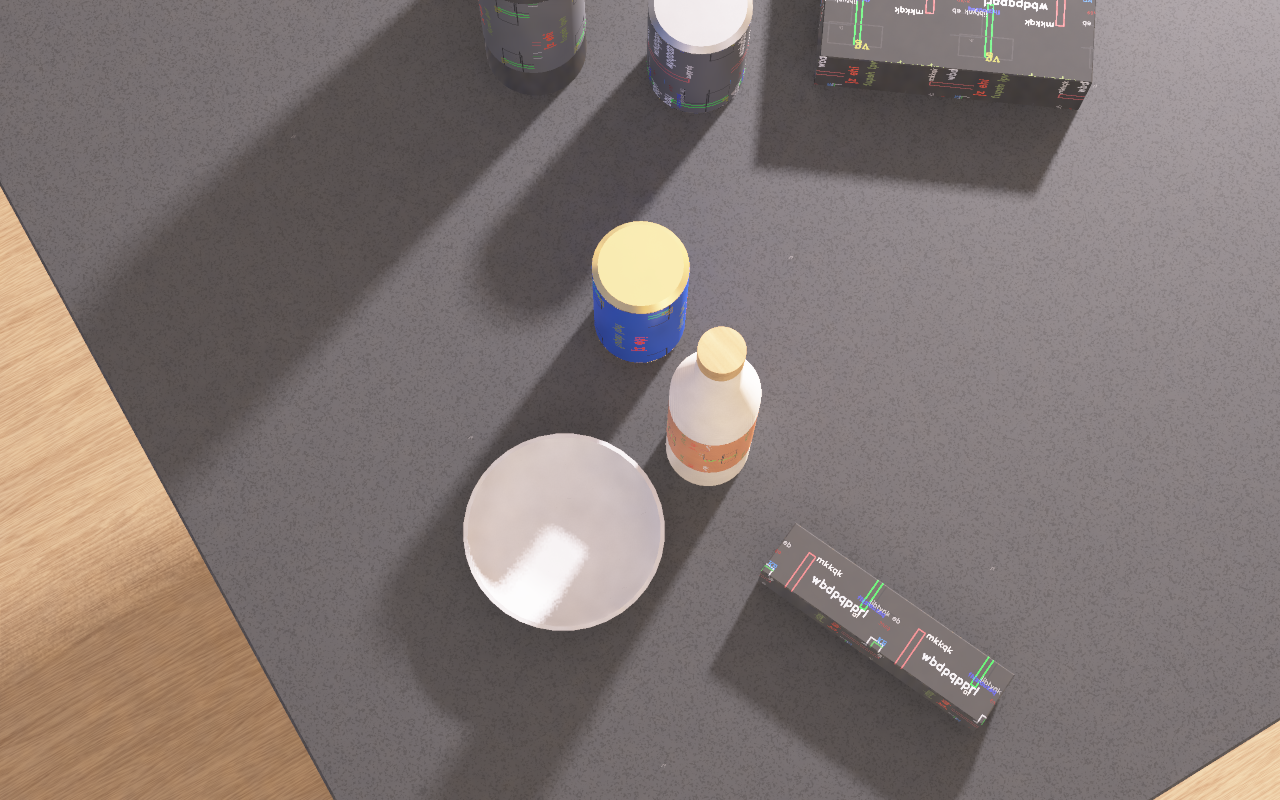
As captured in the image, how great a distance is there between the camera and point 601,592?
1432 mm

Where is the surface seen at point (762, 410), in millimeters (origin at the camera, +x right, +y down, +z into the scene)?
(88, 8, 1477)

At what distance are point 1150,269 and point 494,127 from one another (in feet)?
1.631

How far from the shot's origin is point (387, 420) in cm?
147.3

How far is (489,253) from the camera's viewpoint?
4.949 ft

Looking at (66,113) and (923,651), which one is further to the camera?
(66,113)

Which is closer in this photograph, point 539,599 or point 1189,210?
point 539,599

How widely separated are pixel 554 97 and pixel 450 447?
0.922 feet

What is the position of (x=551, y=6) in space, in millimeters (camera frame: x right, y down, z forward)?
(-61, -271, 1411)

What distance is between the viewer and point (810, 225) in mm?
1516

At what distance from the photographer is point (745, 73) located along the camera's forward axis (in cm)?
154.9

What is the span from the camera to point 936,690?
4.550ft

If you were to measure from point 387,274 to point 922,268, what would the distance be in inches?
15.46

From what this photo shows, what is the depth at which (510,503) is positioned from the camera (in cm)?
144.9

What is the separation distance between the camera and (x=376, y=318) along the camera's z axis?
1494mm

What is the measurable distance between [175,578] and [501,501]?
40.73 inches
